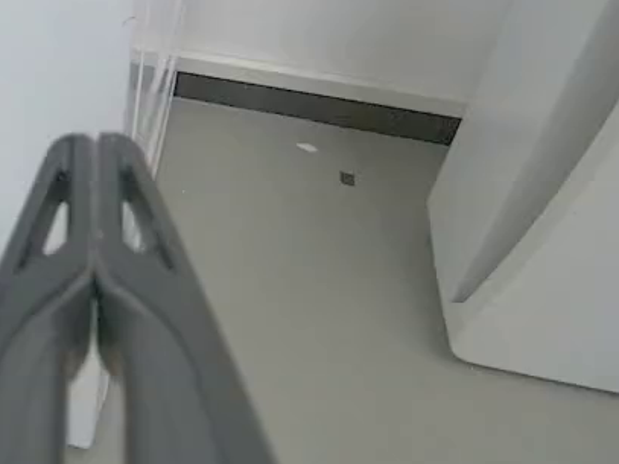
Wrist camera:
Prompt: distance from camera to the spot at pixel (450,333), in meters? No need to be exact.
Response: 0.77 m.

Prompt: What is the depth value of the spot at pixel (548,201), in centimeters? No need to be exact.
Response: 66 cm.

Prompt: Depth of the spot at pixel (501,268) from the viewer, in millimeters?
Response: 690 mm.

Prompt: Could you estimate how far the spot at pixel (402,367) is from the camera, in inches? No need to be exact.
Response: 30 in.

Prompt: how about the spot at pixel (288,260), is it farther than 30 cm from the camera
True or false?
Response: True.

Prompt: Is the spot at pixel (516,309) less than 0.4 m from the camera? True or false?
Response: False.

